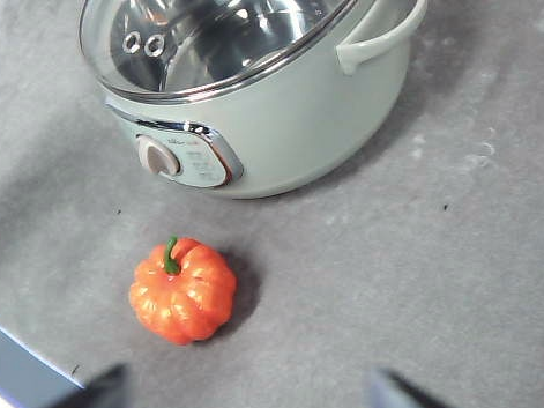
The pumpkin is approximately three inches in width.
The pumpkin has a depth from the camera of fifteen inches.
